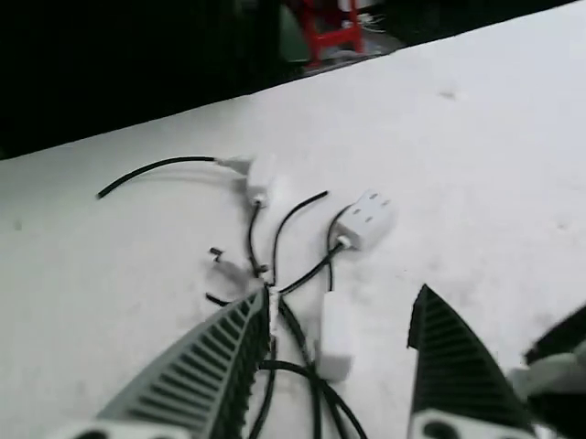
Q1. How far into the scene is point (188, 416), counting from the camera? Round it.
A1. 8 centimeters

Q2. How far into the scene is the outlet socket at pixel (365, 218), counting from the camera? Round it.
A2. 33 centimeters

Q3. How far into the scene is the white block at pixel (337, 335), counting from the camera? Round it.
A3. 25 centimeters

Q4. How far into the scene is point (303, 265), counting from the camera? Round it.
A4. 33 centimeters

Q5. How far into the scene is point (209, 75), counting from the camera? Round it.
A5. 47 centimeters

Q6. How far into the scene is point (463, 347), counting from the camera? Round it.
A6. 10 centimeters

